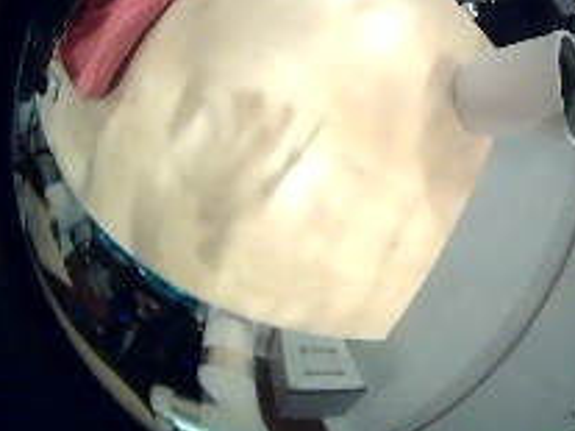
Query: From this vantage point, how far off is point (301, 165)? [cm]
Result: I'd say 31 centimetres.
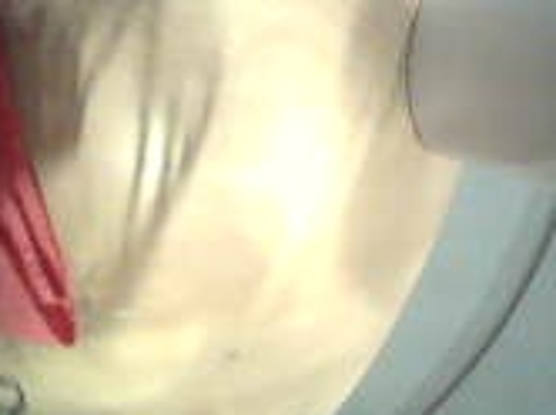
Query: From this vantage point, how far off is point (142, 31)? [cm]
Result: I'd say 7 centimetres.
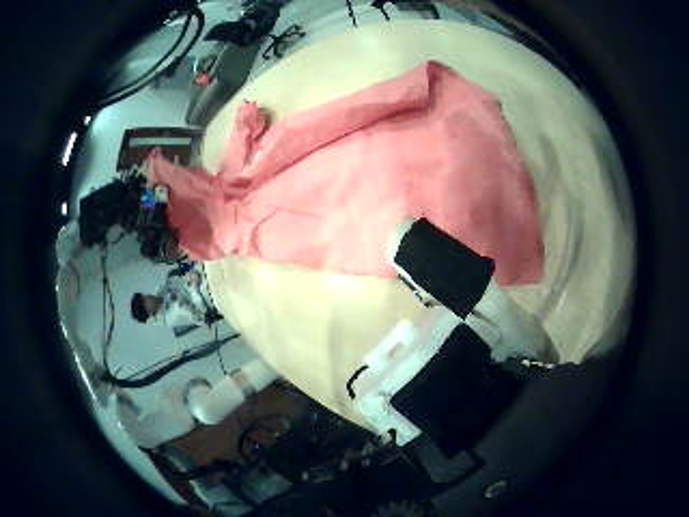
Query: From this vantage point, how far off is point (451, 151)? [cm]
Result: I'd say 10 centimetres.
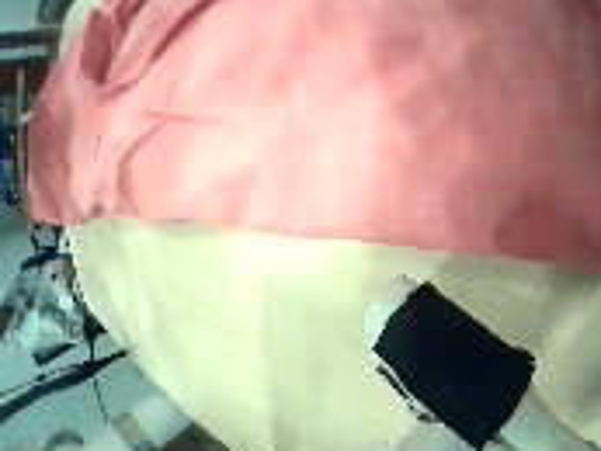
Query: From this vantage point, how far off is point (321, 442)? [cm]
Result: I'd say 19 centimetres.
